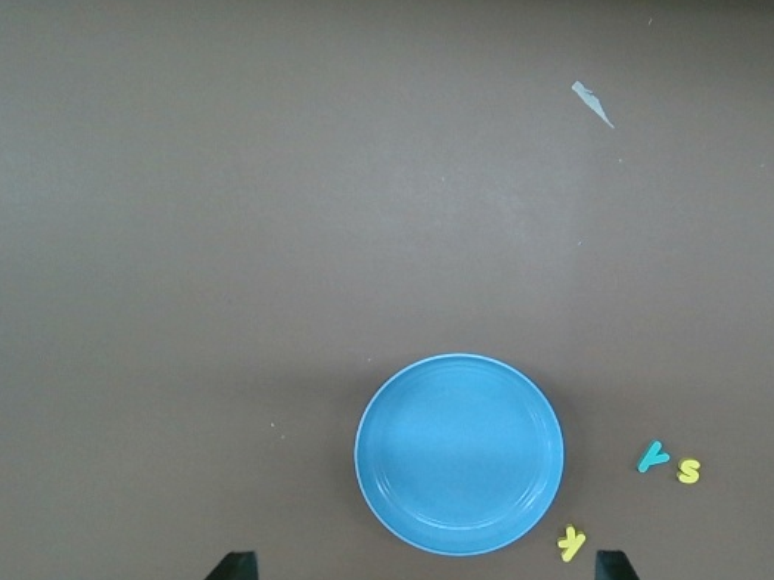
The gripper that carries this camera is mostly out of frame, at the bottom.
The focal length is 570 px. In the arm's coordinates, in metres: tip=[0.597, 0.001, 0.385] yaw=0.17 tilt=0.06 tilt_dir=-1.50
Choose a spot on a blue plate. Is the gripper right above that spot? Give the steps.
Blue plate: at (457, 443)
Going straight down, the gripper lands at: (455, 357)
Gap right in the image ≈ -0.001 m
Gap up in the image ≈ -0.088 m
Image right, in the arm's axes = (cos(yaw), sin(yaw)) = (cos(0.17), sin(0.17)) = (0.986, 0.169)
Image up, in the arm's axes = (-sin(yaw), cos(yaw)) = (-0.169, 0.986)
Move = gap right * image right + gap up * image up = -0.001 * (0.986, 0.169) + (-0.088) * (-0.169, 0.986) = (0.014, -0.087) m
Target = tip + move = (0.597, 0.001) + (0.014, -0.087) = (0.611, -0.086) m
Length of the move = sqrt(0.014^2 + (-0.087)^2) = 0.088 m
Lined up (within 0.02 m)? 0.088 >= 0.02, so no
